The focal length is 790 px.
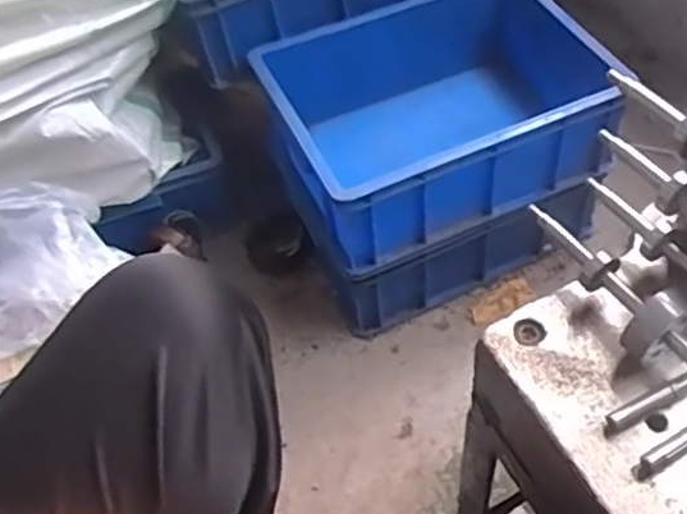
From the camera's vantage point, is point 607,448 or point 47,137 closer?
point 607,448

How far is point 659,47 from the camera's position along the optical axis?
1346 mm

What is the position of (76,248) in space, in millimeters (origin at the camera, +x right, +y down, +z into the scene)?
(-308, -10, 952)

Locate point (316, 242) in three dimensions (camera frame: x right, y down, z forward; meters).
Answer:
(-0.032, -0.019, 1.001)

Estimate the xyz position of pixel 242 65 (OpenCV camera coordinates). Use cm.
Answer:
(-12.6, -24.2, 101.0)

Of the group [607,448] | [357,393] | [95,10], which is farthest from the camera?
[357,393]

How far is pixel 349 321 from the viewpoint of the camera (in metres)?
1.074

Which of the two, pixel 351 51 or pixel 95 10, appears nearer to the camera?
pixel 95 10

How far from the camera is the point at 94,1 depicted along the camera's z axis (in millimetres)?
880

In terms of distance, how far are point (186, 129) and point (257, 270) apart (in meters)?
0.229

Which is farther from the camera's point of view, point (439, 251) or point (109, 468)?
point (439, 251)

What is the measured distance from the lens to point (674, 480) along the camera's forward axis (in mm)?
472

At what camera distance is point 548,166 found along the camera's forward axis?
948mm

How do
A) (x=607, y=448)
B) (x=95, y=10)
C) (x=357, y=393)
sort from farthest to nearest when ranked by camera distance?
(x=357, y=393)
(x=95, y=10)
(x=607, y=448)

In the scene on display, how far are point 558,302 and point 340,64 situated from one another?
61.0cm

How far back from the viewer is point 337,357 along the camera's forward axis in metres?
1.051

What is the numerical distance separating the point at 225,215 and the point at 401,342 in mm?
336

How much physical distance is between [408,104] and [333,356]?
1.222 feet

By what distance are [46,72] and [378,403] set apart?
54.4 centimetres

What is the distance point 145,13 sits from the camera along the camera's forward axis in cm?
91.5

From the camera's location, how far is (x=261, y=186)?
1.183 metres

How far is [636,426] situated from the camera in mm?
493

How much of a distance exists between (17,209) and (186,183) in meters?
0.226
